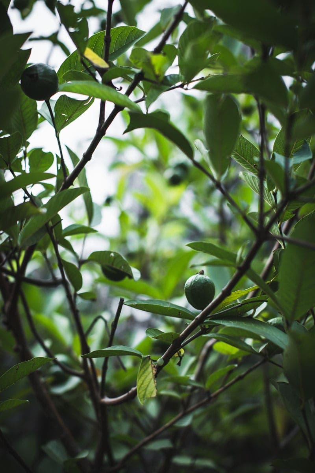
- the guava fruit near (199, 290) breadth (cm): 3.1
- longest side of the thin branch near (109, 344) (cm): 11.0
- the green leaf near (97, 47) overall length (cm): 9.9
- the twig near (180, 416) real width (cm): 0.5
